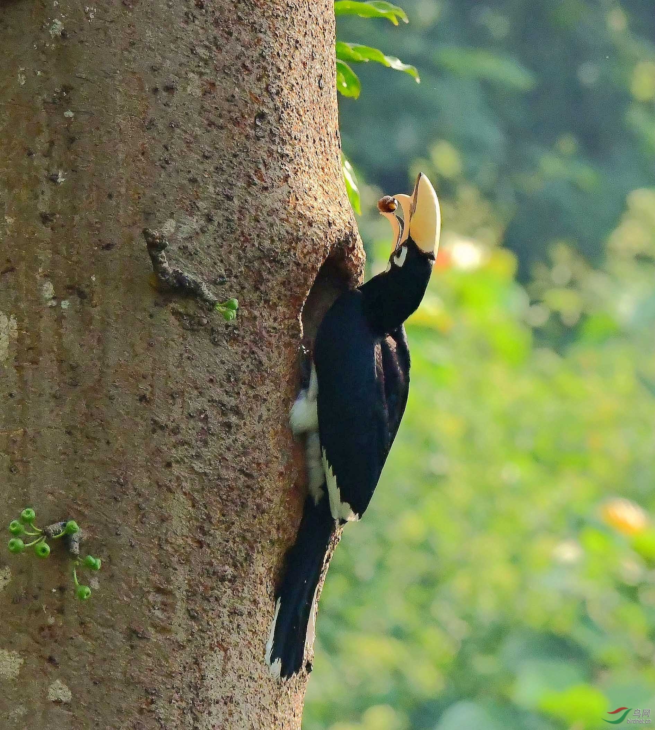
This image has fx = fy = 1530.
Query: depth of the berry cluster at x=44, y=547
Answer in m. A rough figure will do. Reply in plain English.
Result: 1.8 m or so.
